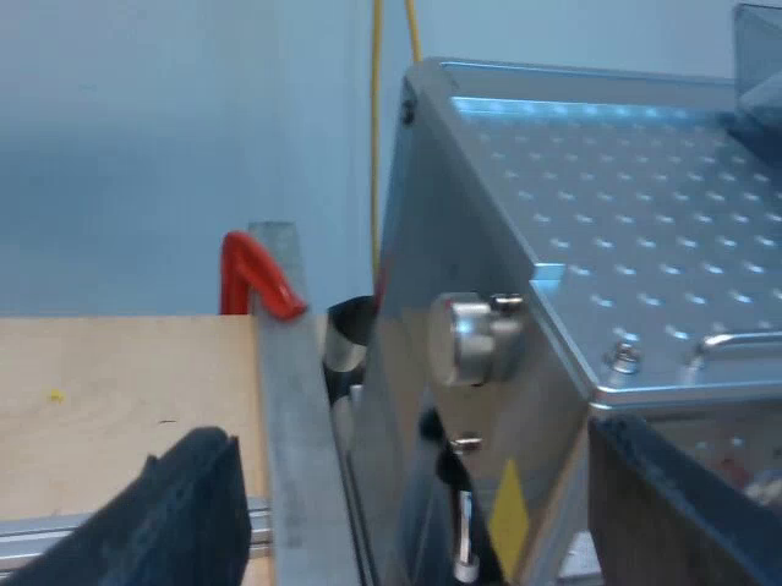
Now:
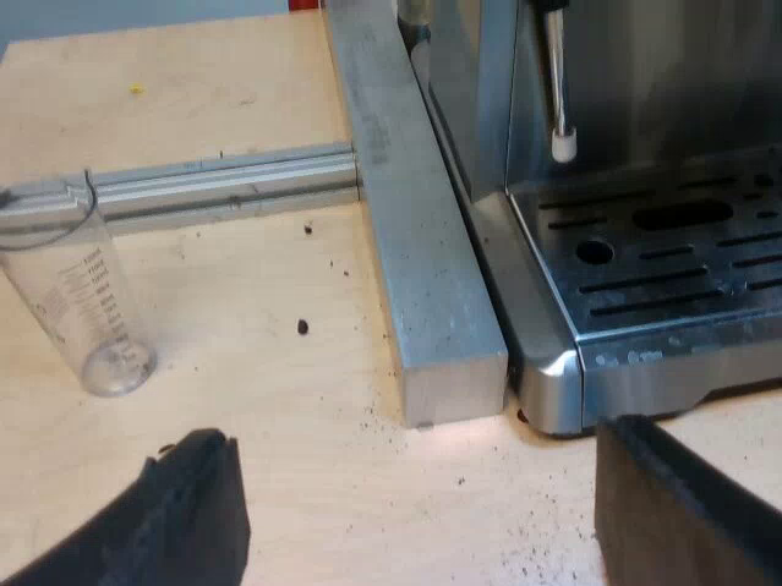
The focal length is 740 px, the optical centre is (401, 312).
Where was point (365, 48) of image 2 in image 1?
[290, 396]
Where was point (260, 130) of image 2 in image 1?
hidden
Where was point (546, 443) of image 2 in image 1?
out of view
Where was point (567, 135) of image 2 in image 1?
[470, 564]
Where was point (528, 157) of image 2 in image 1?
[434, 574]
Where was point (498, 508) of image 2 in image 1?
out of view
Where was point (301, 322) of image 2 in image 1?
out of view
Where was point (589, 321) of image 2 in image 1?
out of view
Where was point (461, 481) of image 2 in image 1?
out of view
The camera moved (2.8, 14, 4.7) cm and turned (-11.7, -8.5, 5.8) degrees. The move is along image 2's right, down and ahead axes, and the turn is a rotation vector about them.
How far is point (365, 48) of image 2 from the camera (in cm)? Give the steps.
Match in image 1: (290, 396)
Lens distortion: small
Without the rotation = (290, 396) rotated by (11.7, 8.5, -5.8) degrees = (402, 249)
Shift in y = 249 - 48 = 201 px
Pixels from centre = 249 - 312 = -63 px
Depth = (focal length · move down - pixels from centre · move ahead) / shift = (740 · 14 - (-63) · 4.7) / 201 = (10360 - (-296.1)) / 201 = 10656.1 / 201 = 53.0 cm
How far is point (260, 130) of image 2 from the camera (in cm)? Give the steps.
Match in image 1: hidden, so can't triangulate
Estimated depth ≈ 55.6 cm
